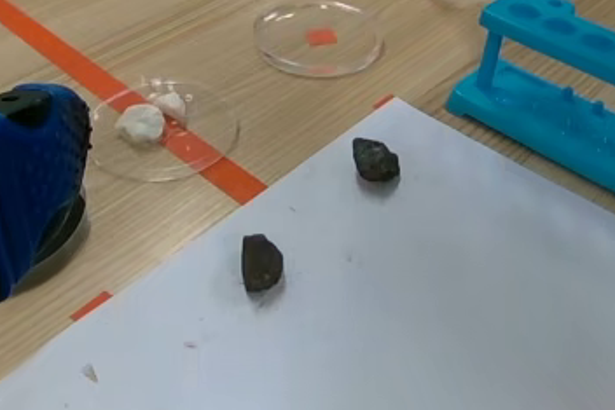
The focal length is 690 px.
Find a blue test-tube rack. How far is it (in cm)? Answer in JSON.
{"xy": [570, 128], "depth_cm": 39.9}
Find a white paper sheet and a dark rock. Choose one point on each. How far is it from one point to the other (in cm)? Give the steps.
White paper sheet: pixel (477, 346), depth ~ 30.0 cm
Dark rock: pixel (264, 262), depth ~ 31.4 cm
Difference across the image ~ 10.0 cm
Depth difference = 31.4 - 30.0 = 1.4 cm
Distance = sqrt(difference across the image**2 + depth difference**2) = sqrt(10.0**2 + 1.4**2) = 10.1 cm
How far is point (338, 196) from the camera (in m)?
0.369
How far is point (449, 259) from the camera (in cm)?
33.7
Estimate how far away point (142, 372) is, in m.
0.285
